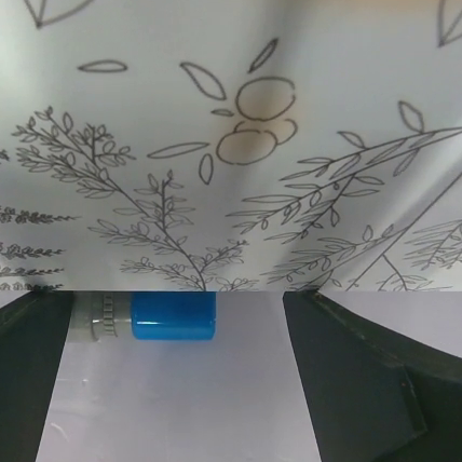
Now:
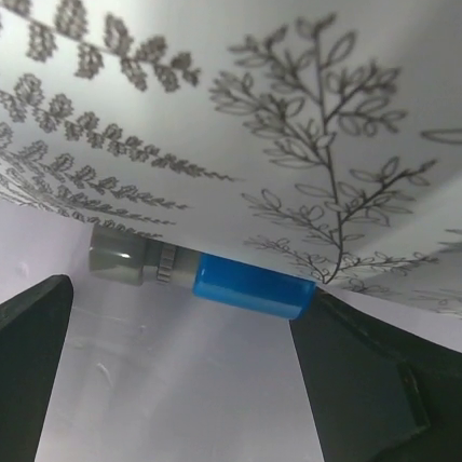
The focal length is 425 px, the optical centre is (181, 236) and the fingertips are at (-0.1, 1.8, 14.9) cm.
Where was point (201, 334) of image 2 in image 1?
[135, 372]
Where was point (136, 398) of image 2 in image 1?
[91, 445]
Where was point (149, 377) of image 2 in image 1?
[99, 422]
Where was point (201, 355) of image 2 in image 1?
[140, 391]
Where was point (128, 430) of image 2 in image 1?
out of view
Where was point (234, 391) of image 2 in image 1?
[175, 414]
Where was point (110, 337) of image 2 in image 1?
[57, 397]
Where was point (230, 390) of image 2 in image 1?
[171, 414]
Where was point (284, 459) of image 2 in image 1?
out of view
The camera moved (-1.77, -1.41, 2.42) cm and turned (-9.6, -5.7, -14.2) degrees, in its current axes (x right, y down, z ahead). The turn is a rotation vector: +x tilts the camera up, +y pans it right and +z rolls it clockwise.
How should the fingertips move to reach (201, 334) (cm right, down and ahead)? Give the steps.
In image 1: (135, 372)
Lens distortion: small
With the camera's turn undone = (135, 372) rotated by (9.6, 5.7, 14.2) degrees = (156, 287)
Disparity in y = 287 − 334 = -47 px
Pixels from centre = 287 − 236 = 51 px
Depth = (focal length × move down − pixels from centre × move ahead) ÷ disparity = (425 × (-1.41) − 51 × 2.42) ÷ (-47) = (-599.25 − 123.42) ÷ (-47) = -722.67 ÷ (-47) = 15.4 cm
Right of the camera = (x − centre x) × depth ÷ focal length = (201 − 181) × 15.4 ÷ 425 = 0.7 cm
Down from the camera = (y − centre y) × depth ÷ focal length = (334 − 236) × 15.4 ÷ 425 = 3.6 cm
From the fingertips = (right, down, depth) − fingertips = (0.7, 3.6, 15.4) − (-0.1, 1.8, 14.9) = (0.8, 1.8, 0.5) cm
Between the fingers? maybe
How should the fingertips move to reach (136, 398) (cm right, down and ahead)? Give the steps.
In image 1: (91, 445)
Lens distortion: small
With the camera's turn undone = (91, 445) rotated by (9.6, 5.7, 14.2) degrees = (102, 339)
Disparity in y = 339 − 398 = -59 px
Pixels from centre = 339 − 236 = 103 px
Depth = (focal length × move down − pixels from centre × move ahead) ÷ disparity = (425 × (-1.41) − 103 × 2.42) ÷ (-59) = (-599.25 − 249.26) ÷ (-59) = -848.51 ÷ (-59) = 14.4 cm
Right of the camera = (x − centre x) × depth ÷ focal length = (136 − 181) × 14.4 ÷ 425 = -1.5 cm
Down from the camera = (y − centre y) × depth ÷ focal length = (398 − 236) × 14.4 ÷ 425 = 5.5 cm
From the fingertips = (right, down, depth) − fingertips = (-1.5, 5.5, 14.4) − (-0.1, 1.8, 14.9) = (-1.4, 3.7, -0.5) cm
Between the fingers? no
